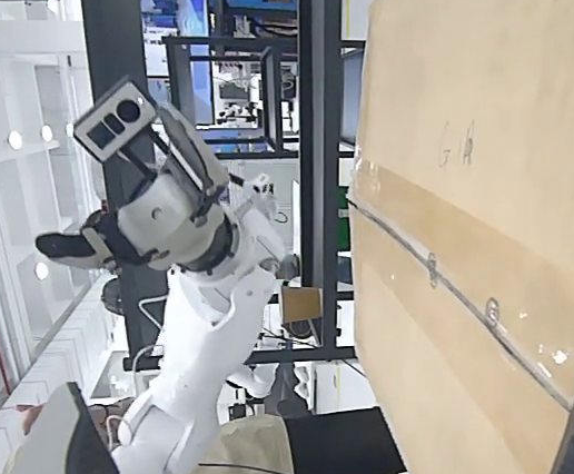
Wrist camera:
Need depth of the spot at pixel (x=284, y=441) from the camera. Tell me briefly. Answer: About 977 mm.
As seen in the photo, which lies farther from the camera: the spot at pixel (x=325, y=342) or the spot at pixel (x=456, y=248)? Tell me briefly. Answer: Farther: the spot at pixel (x=325, y=342)
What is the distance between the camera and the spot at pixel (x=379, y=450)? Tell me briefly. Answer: 1023 mm from the camera.
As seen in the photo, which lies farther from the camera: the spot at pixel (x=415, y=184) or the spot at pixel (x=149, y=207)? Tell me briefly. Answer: Probably the spot at pixel (x=149, y=207).
